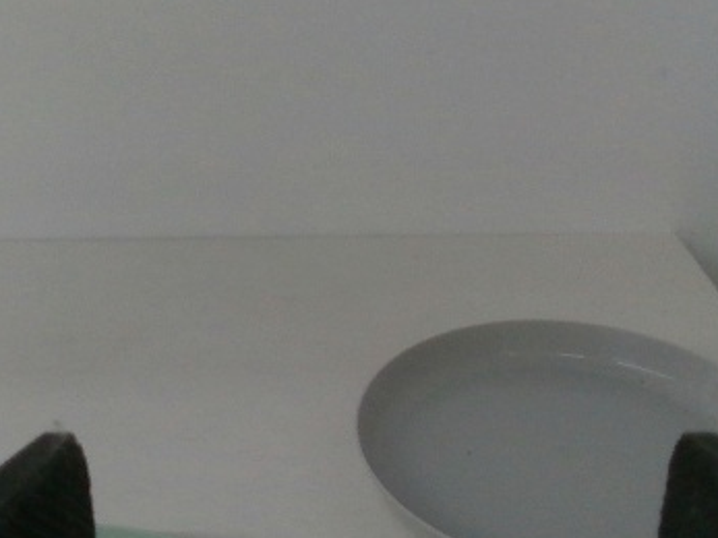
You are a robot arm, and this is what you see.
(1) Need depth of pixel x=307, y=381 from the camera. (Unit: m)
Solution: About 0.484 m.
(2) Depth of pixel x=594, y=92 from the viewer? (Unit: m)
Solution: About 0.611 m.
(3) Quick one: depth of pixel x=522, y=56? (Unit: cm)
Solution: About 60.1 cm.
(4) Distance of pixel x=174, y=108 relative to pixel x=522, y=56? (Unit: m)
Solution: About 0.227 m.
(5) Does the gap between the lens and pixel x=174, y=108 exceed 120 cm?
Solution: No.
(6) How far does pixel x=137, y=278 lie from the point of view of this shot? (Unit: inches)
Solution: About 23.4 in.
